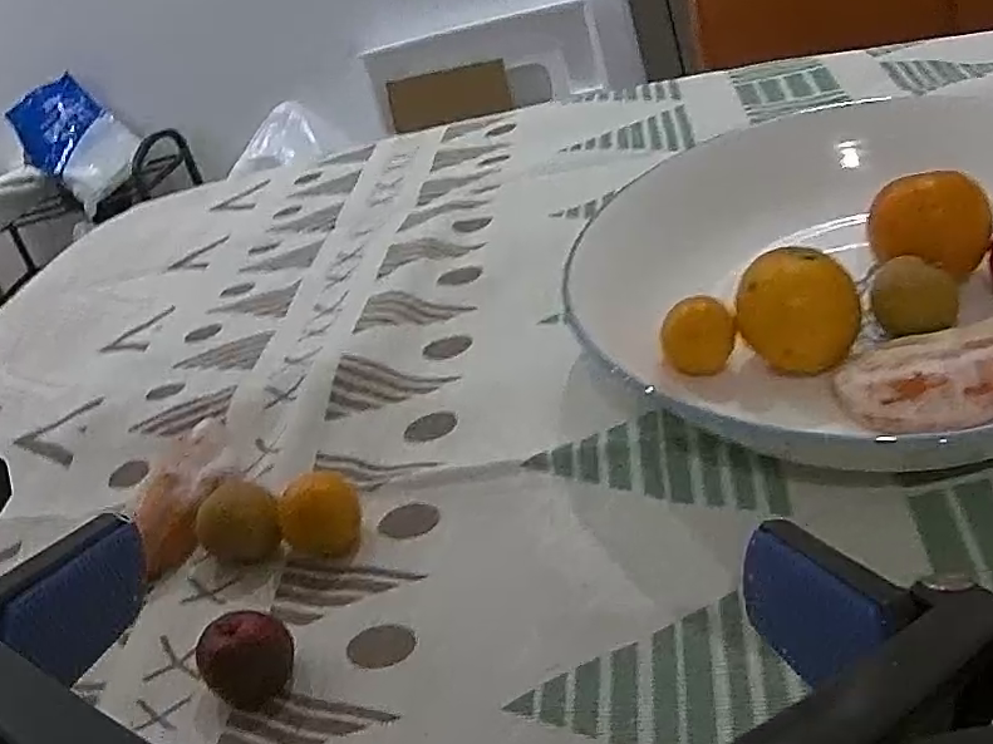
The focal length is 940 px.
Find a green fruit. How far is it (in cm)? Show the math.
Location: (236, 523)
Endpoints: (238, 479), (238, 562)
Apparent size = 562 − 479 = 83 px
True size ≈ 2.6 cm
Distance = focal length × true size / apparent size = 940 × 2.6 / 83 = 29.4 cm
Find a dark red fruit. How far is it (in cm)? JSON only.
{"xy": [246, 659], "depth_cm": 22.2}
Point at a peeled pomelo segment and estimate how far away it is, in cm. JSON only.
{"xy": [968, 358], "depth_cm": 21.6}
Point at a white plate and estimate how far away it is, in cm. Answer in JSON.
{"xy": [679, 213], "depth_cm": 33.6}
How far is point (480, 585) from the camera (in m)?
0.243
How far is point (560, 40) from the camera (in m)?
1.719
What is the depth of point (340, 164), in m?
0.596
